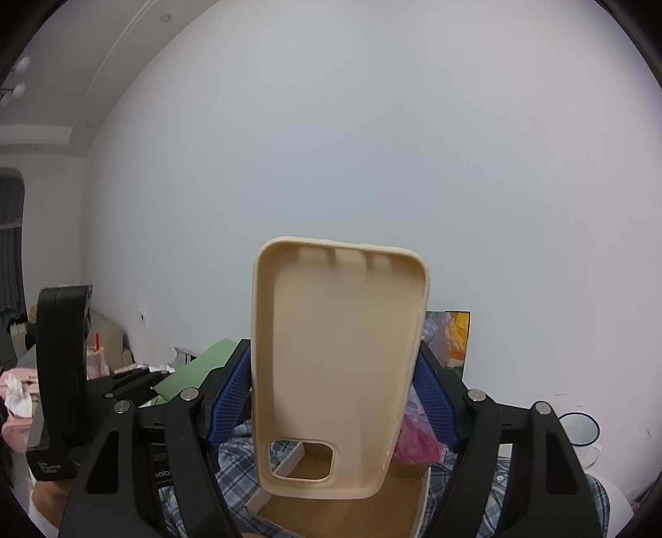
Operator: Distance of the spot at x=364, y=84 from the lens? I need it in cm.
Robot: 42.3 centimeters.
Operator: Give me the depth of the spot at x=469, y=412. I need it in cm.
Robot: 6.6 centimeters.
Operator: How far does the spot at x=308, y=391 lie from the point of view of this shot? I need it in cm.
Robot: 10.2 centimeters.
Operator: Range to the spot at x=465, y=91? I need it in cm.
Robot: 34.0 centimeters.
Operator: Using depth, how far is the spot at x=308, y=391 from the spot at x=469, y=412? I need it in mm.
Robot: 66 millimeters.
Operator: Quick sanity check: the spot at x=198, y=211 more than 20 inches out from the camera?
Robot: Yes.
